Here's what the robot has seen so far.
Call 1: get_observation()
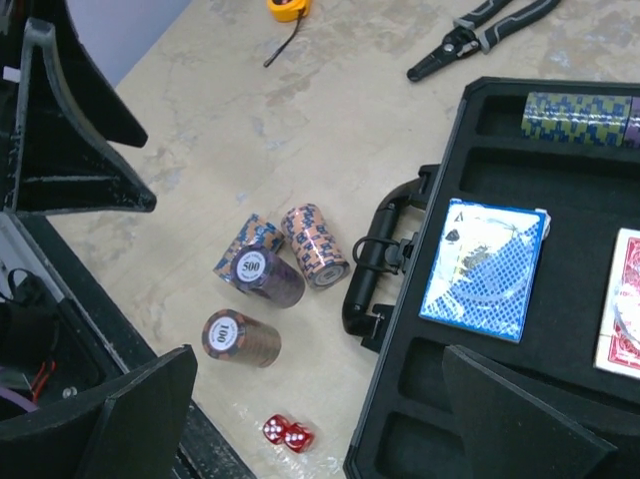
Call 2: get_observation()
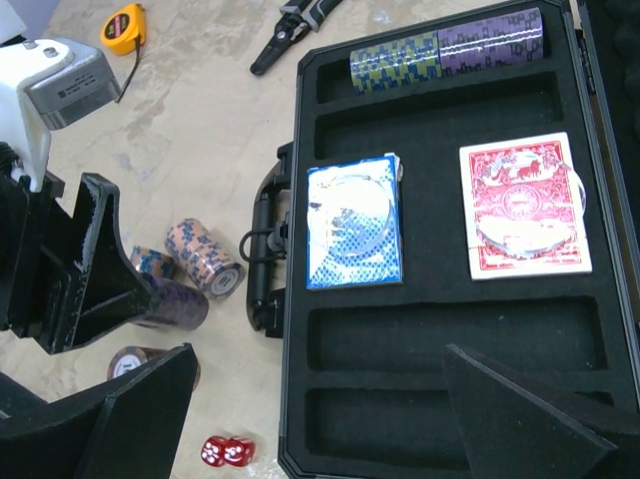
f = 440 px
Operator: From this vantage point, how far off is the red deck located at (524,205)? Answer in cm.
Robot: around 25.9 cm
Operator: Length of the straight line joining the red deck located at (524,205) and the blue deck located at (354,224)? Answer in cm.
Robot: around 10.6 cm
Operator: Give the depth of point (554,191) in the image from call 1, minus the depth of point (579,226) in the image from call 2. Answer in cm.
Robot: 7.7 cm
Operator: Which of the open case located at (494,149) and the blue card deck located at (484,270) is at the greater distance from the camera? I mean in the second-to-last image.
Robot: the open case
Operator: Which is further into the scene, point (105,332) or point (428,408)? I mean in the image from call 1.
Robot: point (105,332)
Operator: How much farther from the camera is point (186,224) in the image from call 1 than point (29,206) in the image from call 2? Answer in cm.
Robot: 28.1 cm
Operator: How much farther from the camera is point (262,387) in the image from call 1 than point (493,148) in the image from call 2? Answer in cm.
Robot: 10.3 cm
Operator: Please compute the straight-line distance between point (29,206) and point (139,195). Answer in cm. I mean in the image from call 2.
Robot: around 26.4 cm
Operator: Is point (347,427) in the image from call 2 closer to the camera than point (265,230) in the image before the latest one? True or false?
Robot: true
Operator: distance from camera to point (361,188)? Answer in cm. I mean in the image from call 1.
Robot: around 42.6 cm
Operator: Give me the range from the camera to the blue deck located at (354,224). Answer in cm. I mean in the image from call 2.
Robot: around 29.1 cm
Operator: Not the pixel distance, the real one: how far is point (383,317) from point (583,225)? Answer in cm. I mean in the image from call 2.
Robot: around 13.5 cm
